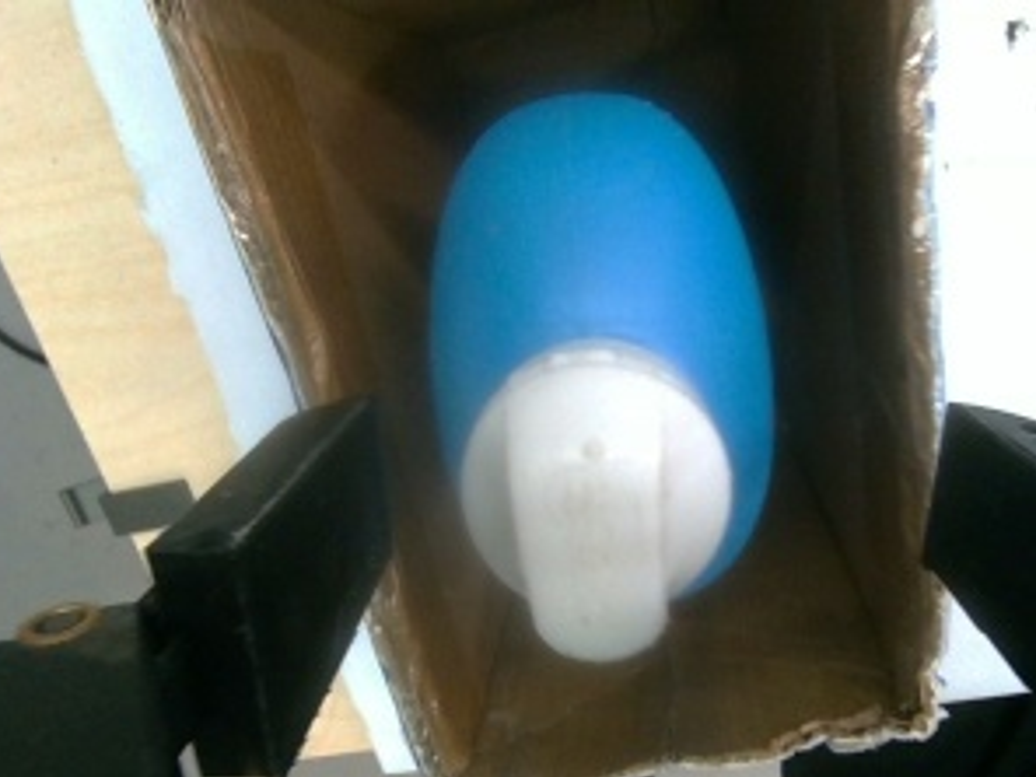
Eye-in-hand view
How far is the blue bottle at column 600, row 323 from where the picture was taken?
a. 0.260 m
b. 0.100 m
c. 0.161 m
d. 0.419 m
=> b
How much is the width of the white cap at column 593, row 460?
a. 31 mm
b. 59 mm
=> a
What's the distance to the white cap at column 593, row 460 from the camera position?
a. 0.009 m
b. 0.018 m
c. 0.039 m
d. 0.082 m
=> d
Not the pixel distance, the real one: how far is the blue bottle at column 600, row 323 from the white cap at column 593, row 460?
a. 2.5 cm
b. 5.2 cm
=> a
